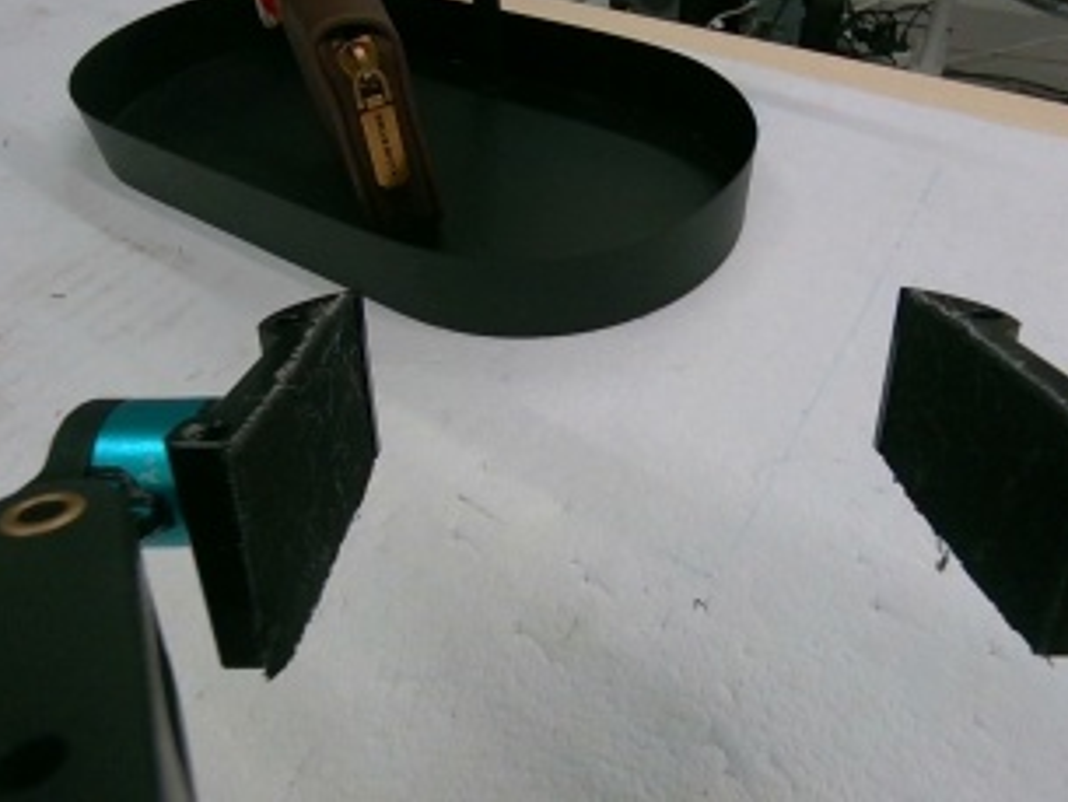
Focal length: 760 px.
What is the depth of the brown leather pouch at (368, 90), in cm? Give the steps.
Real span ≈ 2.8 cm
Endpoints: (321, 110), (408, 74)
Span in pixels = sqrt((408 - 321)^2 + (110 - 74)^2) = 94 px
Distance from the camera = focal length * real span / span in pixels = 760 * 2.8 / 94 = 22.6 cm
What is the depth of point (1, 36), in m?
0.427
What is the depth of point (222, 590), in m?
0.074
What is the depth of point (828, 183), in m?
0.284
